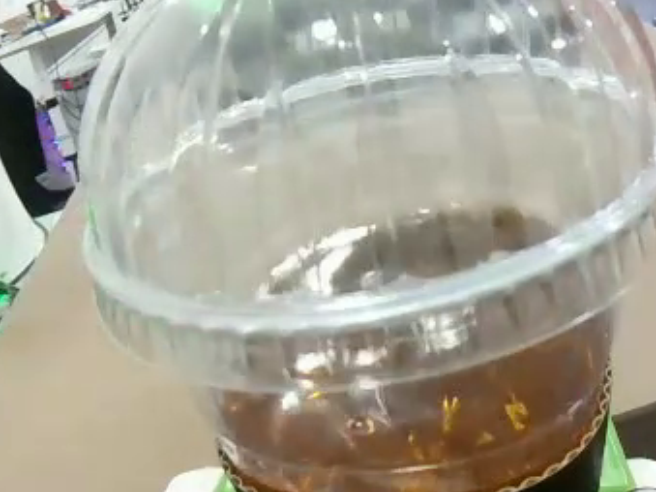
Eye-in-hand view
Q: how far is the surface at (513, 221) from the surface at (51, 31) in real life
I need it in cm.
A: roughly 238.8 centimetres
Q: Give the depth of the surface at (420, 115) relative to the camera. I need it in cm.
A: roughly 8.5 centimetres
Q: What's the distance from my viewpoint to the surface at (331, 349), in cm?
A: roughly 8.0 centimetres
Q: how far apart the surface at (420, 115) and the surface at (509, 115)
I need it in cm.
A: roughly 1.1 centimetres
